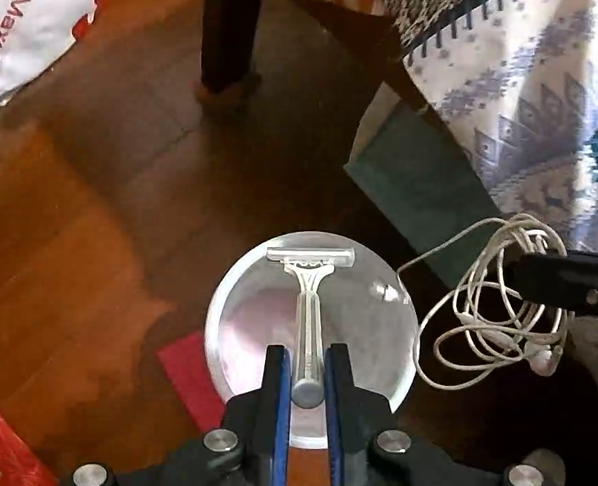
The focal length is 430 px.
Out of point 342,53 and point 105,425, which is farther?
point 342,53

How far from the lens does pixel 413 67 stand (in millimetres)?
212

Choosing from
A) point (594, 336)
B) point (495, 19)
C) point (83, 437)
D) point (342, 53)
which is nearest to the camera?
point (495, 19)

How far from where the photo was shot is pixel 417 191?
21.50 inches

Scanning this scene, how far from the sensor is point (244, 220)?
564 millimetres

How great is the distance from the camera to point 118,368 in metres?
0.478

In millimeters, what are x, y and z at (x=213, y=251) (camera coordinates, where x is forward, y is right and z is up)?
(544, -111, -11)

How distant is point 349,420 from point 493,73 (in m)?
0.199

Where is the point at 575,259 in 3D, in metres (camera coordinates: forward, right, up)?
(0.123, 0.094, -0.005)

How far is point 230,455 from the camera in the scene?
7.3cm

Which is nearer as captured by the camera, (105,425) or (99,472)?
(99,472)

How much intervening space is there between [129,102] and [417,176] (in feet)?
1.392

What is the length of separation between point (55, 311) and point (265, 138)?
377 mm

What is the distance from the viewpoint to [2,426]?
400 mm

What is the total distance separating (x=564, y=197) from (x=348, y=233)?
376 millimetres

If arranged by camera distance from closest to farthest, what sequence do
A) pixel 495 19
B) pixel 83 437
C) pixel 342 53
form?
pixel 495 19 → pixel 83 437 → pixel 342 53

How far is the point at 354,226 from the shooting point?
23.43 inches

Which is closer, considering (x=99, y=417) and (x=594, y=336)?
(x=594, y=336)

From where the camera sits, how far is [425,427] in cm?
53.6

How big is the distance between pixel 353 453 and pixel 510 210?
0.776 ft

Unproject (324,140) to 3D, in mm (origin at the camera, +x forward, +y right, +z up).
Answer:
(623, 37, 154)

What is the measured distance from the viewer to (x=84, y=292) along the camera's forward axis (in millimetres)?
493

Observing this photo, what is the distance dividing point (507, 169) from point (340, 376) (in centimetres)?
20.2
